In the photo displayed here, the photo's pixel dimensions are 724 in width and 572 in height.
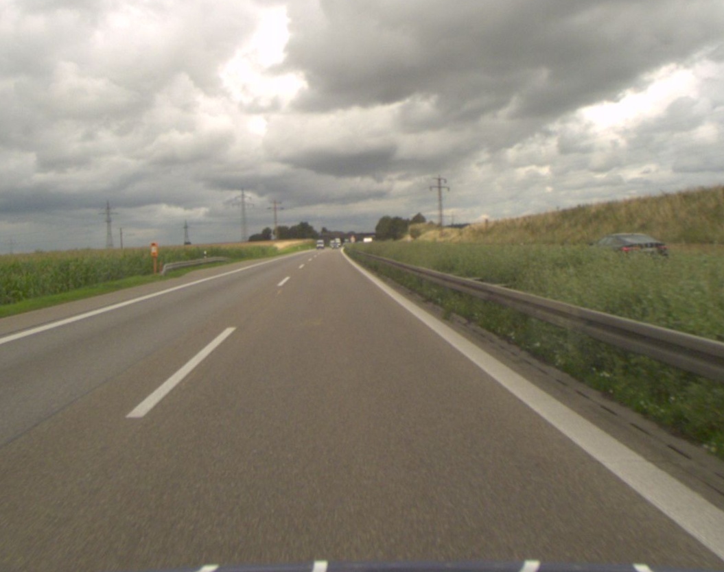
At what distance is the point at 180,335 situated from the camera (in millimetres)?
11562

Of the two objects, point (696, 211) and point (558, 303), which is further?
point (696, 211)

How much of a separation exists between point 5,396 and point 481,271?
9025 mm

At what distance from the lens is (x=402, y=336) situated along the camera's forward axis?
10949 millimetres

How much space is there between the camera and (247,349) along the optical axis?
9767 mm

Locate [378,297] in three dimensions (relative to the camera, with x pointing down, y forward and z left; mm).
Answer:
(301, 18081, -401)

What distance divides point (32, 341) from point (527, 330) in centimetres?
873

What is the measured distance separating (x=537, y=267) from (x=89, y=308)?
497 inches

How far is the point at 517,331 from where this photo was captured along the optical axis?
9.46m

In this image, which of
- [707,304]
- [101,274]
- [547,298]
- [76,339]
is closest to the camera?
[707,304]

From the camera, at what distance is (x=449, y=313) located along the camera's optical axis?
40.0 ft

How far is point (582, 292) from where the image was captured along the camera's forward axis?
7.99m

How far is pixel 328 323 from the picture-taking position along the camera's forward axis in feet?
41.9

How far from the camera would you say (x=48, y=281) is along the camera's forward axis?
28016mm

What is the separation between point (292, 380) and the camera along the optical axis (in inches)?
302

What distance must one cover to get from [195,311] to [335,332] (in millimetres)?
5576

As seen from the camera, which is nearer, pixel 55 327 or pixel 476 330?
pixel 476 330

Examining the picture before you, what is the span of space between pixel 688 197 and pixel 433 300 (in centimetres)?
4138

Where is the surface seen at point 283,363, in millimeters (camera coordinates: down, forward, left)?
(1070, 8760, 1129)

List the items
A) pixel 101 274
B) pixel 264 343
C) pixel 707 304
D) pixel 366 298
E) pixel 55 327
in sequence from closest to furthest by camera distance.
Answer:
pixel 707 304 < pixel 264 343 < pixel 55 327 < pixel 366 298 < pixel 101 274

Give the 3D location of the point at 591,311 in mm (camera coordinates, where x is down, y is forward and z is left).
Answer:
(288, 7740, -2714)

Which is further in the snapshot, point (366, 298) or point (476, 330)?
point (366, 298)

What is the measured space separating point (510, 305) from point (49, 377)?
6.69 m
